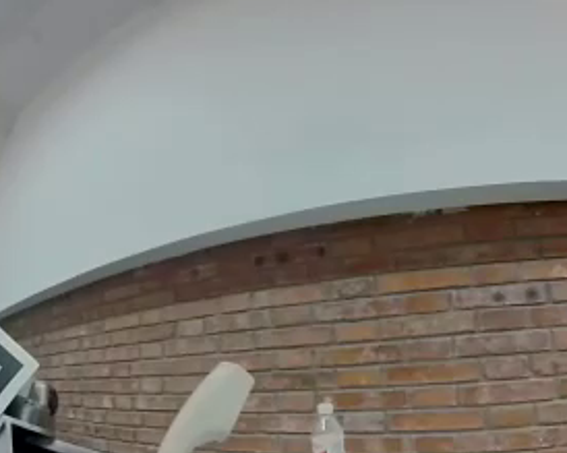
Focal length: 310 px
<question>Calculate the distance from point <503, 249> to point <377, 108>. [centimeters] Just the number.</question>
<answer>47.6</answer>
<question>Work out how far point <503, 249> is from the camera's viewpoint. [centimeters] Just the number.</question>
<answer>65.9</answer>
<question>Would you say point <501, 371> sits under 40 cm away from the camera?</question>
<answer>No.</answer>
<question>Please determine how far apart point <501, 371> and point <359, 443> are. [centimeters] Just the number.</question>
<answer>40.4</answer>
